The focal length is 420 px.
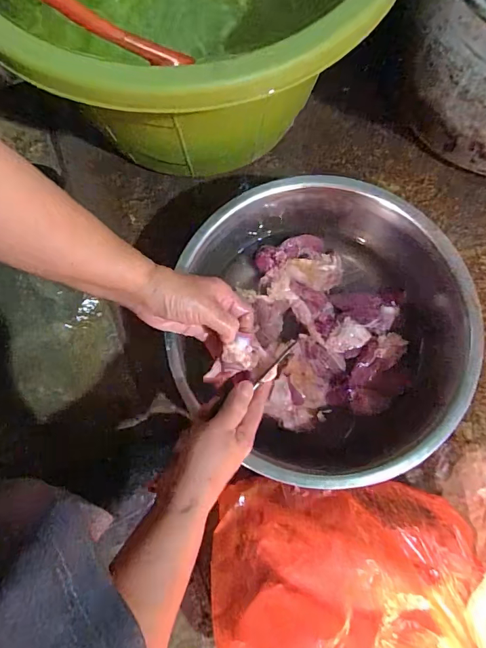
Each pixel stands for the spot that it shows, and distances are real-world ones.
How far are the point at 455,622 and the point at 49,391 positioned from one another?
54.4 cm

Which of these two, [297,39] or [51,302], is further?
[51,302]

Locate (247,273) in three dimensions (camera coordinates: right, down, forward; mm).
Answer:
(7, -73, 599)

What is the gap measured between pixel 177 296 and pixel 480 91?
45.1cm

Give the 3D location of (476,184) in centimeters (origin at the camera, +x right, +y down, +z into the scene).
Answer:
(36.3, -21.7, 65.0)

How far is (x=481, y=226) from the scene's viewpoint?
645 millimetres

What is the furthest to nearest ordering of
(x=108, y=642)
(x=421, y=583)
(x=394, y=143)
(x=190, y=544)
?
1. (x=394, y=143)
2. (x=421, y=583)
3. (x=190, y=544)
4. (x=108, y=642)

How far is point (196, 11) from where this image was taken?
1.596ft

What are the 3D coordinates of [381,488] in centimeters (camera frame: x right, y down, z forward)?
(16.1, 19.0, 49.6)

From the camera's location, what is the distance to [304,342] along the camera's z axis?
581mm

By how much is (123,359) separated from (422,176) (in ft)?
1.774

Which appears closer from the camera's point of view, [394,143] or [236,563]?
[236,563]

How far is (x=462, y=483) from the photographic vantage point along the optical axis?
1.756 ft

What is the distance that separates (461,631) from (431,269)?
41.2cm

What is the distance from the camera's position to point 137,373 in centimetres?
58.1

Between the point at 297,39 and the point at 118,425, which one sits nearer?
the point at 297,39

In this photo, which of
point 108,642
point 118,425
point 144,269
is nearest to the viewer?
point 108,642

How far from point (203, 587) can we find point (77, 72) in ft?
1.970

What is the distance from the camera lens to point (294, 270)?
0.594m

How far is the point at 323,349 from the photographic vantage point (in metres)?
0.579

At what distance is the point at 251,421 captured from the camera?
0.410 m

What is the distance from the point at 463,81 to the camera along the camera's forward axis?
51.4 centimetres

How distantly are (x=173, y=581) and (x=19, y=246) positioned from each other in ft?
0.924
